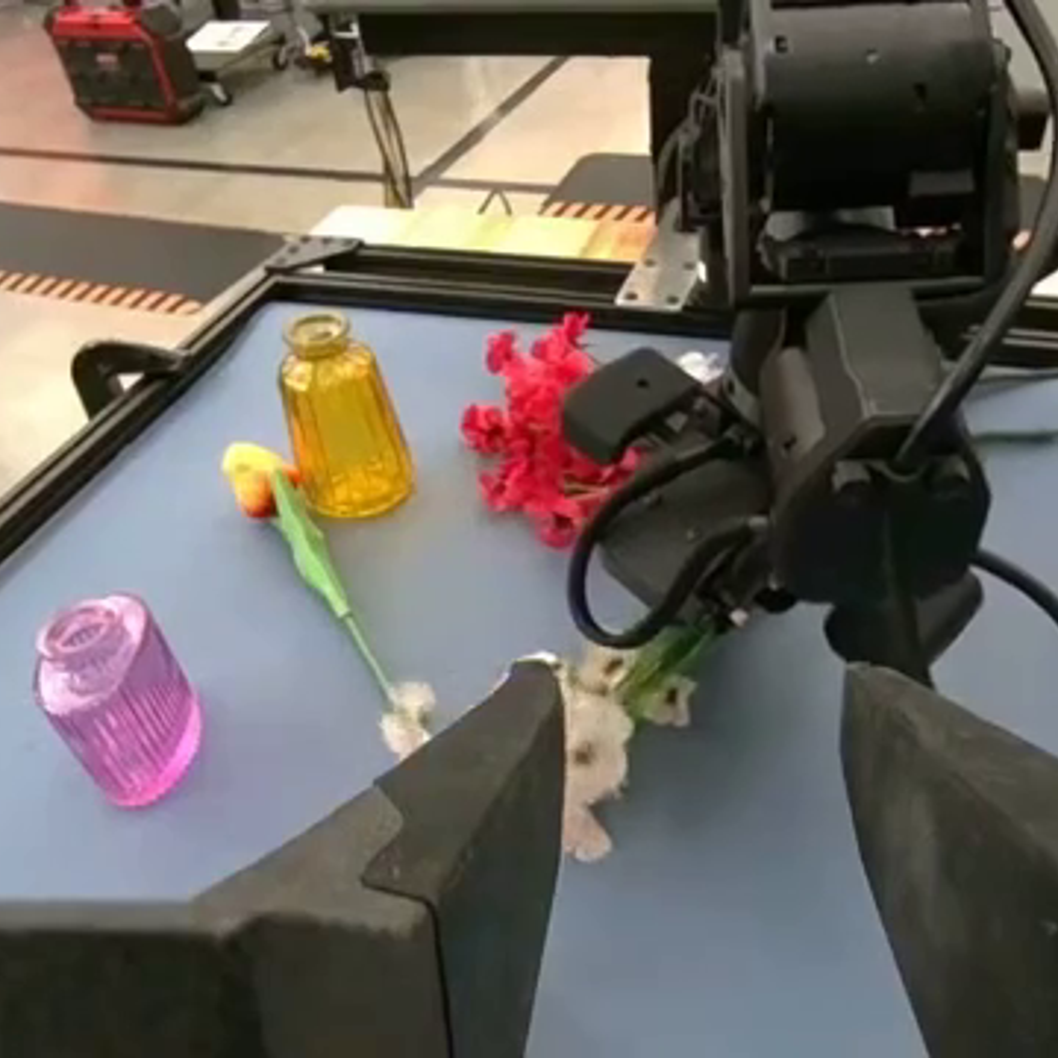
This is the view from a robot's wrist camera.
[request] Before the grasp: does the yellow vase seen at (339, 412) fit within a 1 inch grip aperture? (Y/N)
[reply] N
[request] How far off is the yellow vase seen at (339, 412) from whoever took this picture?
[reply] It's roughly 20.3 inches from the lens.
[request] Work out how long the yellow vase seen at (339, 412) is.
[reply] 4.5 inches.
